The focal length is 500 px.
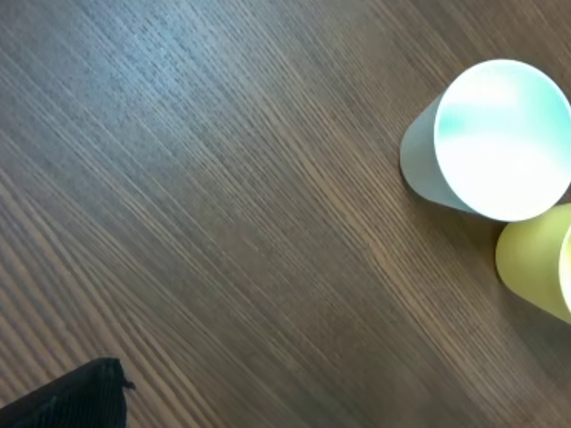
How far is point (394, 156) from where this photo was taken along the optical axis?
304mm

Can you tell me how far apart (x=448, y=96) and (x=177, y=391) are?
0.707ft

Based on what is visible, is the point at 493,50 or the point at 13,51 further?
the point at 493,50

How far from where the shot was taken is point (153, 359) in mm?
291

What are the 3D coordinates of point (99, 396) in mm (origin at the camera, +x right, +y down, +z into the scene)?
(-32, 32, 94)

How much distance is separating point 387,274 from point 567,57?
0.639 feet

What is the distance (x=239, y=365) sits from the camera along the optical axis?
0.968ft

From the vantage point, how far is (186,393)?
0.292 metres

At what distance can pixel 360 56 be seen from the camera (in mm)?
302

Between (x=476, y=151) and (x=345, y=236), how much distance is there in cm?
9.4

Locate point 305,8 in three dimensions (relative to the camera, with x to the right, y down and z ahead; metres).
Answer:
(0.013, -0.123, 0.298)

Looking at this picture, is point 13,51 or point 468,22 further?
point 468,22

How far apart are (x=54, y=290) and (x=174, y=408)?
91 mm

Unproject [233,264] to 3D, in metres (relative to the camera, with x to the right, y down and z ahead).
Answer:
(-0.028, 0.028, 0.294)

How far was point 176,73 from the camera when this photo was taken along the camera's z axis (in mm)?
292

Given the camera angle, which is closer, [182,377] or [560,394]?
[182,377]

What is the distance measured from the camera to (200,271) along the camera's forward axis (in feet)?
0.961

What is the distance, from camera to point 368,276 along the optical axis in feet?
0.990

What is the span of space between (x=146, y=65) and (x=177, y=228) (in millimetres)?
92

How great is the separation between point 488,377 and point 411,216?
11.8 centimetres

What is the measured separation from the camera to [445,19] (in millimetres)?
306
